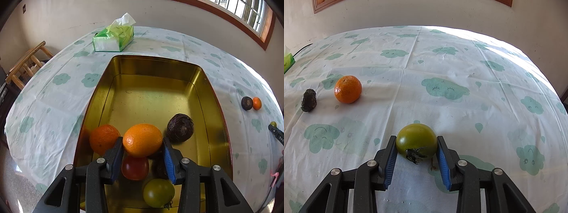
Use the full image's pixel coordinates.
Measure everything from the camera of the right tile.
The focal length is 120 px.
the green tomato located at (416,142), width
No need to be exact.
Around 0.04 metres, I'd say.

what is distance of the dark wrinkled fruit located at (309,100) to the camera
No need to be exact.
Approximately 0.14 metres.

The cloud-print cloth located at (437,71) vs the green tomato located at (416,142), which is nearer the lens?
That would be the green tomato.

